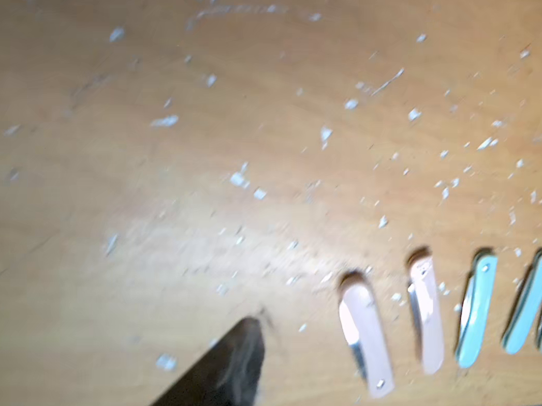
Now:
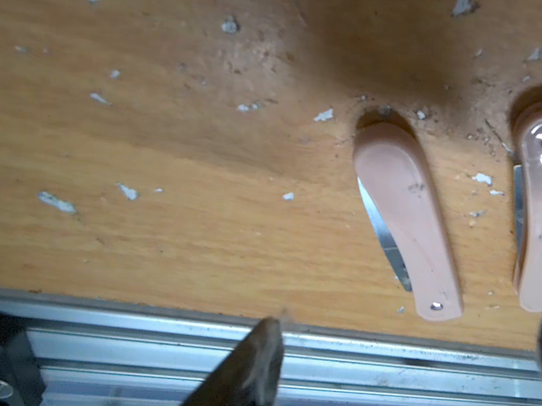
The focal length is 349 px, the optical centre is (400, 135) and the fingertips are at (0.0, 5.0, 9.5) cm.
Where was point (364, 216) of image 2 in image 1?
[341, 332]
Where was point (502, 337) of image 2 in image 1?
out of view
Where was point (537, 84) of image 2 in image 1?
[413, 247]
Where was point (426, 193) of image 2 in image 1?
[374, 308]
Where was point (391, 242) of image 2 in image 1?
[359, 342]
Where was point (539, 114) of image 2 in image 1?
[416, 259]
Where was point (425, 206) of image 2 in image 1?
[374, 316]
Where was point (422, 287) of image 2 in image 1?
[372, 371]
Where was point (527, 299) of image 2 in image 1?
[426, 365]
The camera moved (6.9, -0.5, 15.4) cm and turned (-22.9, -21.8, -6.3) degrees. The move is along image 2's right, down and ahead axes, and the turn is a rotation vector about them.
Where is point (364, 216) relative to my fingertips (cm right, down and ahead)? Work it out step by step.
Same point in image 1: (341, 332)
Lens distortion: small
Corrected for the turn = (341, 332) rotated by (22.9, 21.8, 6.3) degrees = (464, 175)
Disparity in x = 464 - 364 = 100 px
Pixels from centre = 464 - 400 = 64 px
Depth = (focal length * move right - pixels from centre * move ahead) / disparity = (349 * 6.9 - 64 * 15.4) / 100 = (2408.1 - 985.6) / 100 = 1422.5 / 100 = 14.2 cm
Right of the camera ~ -1.4 cm
Down from the camera ~ 3.1 cm
Offset = (right, down, depth) - fingertips = (-1.4, 3.1, 14.2) - (0.0, 5.0, 9.5) = (-1.4, -1.9, 4.7) cm
Between the fingers? no
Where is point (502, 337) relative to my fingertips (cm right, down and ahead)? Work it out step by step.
Same point in image 1: out of view, so can't triangulate
Depth by eye ~ 19.4 cm
Right of the camera ~ 5.7 cm
Down from the camera ~ 10.5 cm
Offset = (right, down, depth) - fingertips = (5.7, 10.5, 19.4) - (0.0, 5.0, 9.5) = (5.7, 5.5, 9.9) cm
Between the fingers? no
